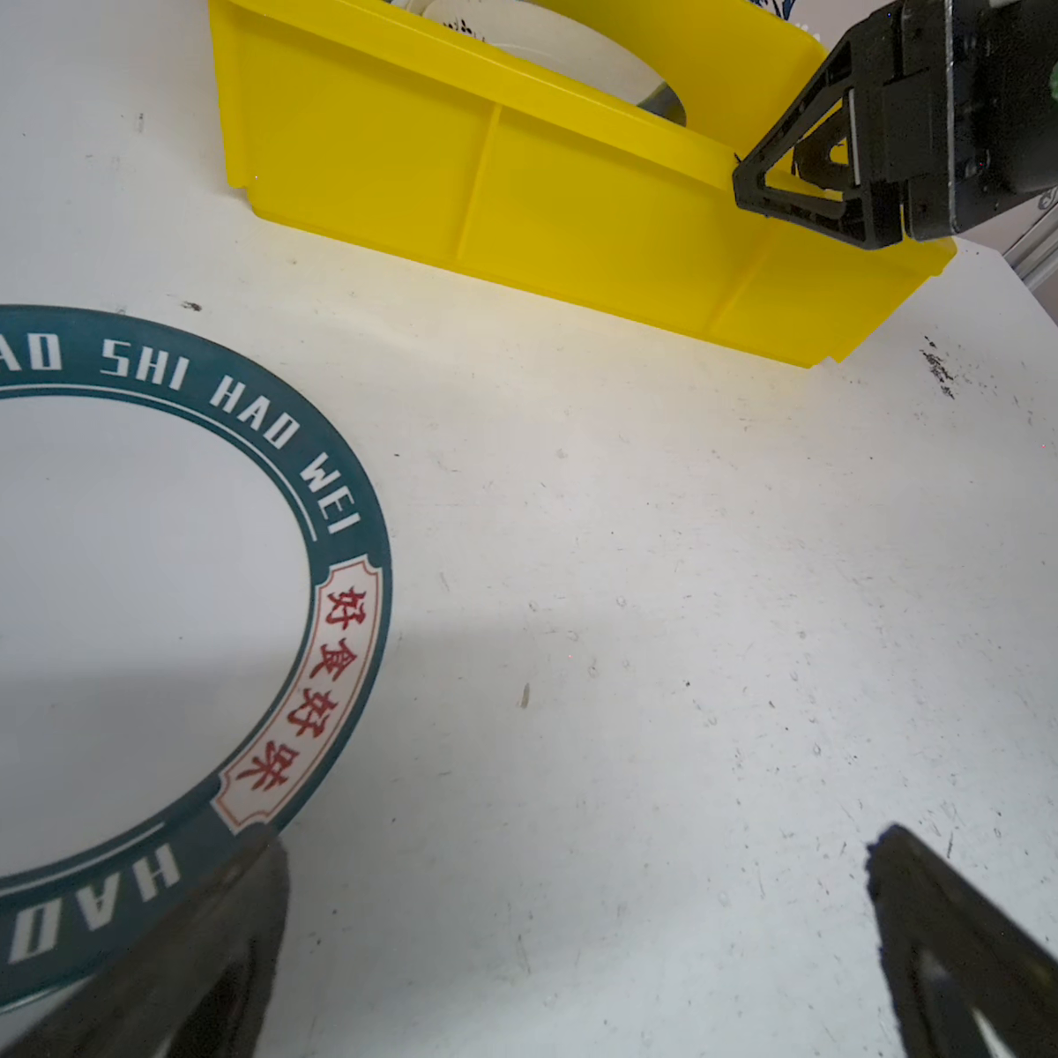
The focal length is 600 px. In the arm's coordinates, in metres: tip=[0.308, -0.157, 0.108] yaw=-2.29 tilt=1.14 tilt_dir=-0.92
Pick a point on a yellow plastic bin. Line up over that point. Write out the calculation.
Yellow plastic bin: pixel (413, 145)
Going straight down, the gripper lands at: (439, 915)
Offset right in the picture ≈ -0.055 m
Offset up in the picture ≈ 0.250 m
Picture right, in the arm's axes = (cos(yaw), sin(yaw)) = (cos(-2.29), sin(-2.29)) = (-0.659, -0.752)
Picture up, in the arm's axes = (-sin(yaw), cos(yaw)) = (0.752, -0.659)
Move = offset right × picture right + offset up × picture up = -0.055 × (-0.659, -0.752) + 0.250 × (0.752, -0.659) = (0.224, -0.123) m
Goal = tip + move = (0.308, -0.157) + (0.224, -0.123) = (0.532, -0.280) m
Distance to move = √(0.224² + (-0.123)²) = 0.256 m
Lined up before the move (within 0.02 m)? 0.256 ≥ 0.02, so no
